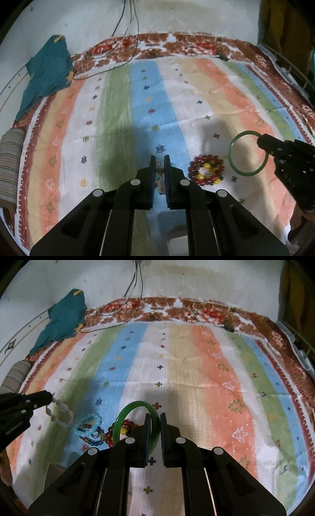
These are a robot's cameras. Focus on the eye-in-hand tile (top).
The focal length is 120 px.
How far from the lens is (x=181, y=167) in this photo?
24.3 cm

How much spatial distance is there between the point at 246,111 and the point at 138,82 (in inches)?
15.53

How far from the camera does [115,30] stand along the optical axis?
1.909 feet

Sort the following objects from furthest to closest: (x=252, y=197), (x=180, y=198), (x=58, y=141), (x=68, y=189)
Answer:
(x=58, y=141), (x=68, y=189), (x=252, y=197), (x=180, y=198)

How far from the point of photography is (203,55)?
57.2 centimetres

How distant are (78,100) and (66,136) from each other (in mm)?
169

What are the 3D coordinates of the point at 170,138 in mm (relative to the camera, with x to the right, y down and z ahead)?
(27, 20, 282)

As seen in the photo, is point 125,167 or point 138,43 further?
point 138,43

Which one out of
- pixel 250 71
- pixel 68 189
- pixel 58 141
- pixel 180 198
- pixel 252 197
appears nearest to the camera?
pixel 180 198

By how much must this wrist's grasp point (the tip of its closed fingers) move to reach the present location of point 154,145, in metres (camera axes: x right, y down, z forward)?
(-0.010, 0.002, 0.143)

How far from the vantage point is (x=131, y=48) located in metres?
0.61

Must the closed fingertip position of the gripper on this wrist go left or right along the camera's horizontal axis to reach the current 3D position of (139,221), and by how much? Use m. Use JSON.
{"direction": "left", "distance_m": 0.038}

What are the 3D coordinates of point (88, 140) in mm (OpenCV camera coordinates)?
(-186, 27, 279)

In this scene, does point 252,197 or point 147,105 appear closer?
point 252,197

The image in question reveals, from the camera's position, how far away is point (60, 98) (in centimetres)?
39.7

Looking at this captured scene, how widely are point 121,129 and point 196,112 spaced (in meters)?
0.21

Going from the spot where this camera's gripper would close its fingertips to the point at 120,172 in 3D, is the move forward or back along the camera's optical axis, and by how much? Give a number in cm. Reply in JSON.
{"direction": "forward", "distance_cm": 10.5}

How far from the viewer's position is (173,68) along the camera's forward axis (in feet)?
1.54

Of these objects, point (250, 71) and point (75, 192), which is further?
point (250, 71)

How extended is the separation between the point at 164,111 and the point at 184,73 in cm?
23.5

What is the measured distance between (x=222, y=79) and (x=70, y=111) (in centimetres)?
61.0

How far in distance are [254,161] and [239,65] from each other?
63.7 cm

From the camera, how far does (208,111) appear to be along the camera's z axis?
0.32m

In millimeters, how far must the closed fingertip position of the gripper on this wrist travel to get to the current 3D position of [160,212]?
135

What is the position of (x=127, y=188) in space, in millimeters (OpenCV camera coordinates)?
(-21, 39, 72)

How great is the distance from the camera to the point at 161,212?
190 mm

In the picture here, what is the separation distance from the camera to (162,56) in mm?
556
